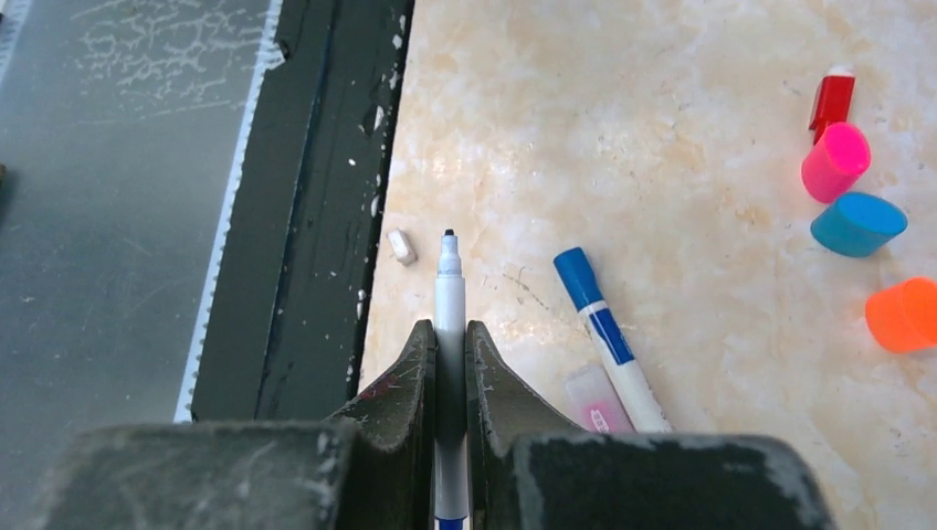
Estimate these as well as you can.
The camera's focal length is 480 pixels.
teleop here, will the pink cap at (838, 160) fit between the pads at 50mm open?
Yep.
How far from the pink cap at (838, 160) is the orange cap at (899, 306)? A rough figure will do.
~64mm.
